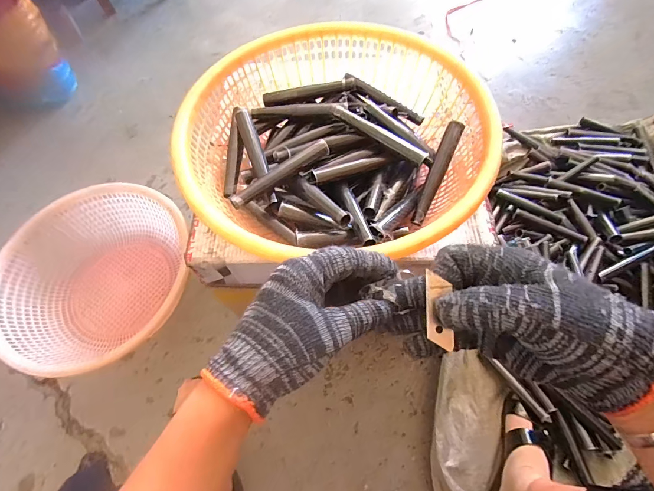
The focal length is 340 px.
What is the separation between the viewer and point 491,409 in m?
0.643

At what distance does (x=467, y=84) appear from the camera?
448 mm

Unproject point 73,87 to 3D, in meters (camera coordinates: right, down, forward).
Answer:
(-0.814, -0.509, 1.082)

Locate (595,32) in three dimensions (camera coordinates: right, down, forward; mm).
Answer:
(878, -697, 1100)

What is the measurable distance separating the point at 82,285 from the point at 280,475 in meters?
0.605

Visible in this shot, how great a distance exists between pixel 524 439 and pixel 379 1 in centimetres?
142.5

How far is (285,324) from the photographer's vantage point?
0.208 metres

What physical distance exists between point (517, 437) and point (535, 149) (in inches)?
26.48

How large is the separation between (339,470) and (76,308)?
659 millimetres

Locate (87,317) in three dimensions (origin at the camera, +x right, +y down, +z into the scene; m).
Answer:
(-0.534, 0.160, 0.752)

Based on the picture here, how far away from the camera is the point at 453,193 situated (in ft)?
1.545

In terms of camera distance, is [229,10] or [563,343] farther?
[229,10]

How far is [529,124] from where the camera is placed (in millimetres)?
987

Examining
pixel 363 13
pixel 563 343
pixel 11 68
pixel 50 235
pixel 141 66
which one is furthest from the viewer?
pixel 363 13

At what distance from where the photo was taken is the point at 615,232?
0.704 meters

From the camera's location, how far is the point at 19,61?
946 millimetres

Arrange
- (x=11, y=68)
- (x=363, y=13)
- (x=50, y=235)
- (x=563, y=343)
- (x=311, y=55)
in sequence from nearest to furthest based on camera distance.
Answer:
1. (x=563, y=343)
2. (x=311, y=55)
3. (x=50, y=235)
4. (x=11, y=68)
5. (x=363, y=13)

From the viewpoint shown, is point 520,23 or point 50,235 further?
point 520,23

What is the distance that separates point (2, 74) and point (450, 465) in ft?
4.879

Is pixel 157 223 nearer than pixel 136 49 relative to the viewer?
Yes

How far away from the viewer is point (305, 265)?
0.227 m

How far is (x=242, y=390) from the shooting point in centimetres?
19.4

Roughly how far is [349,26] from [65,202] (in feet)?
2.378
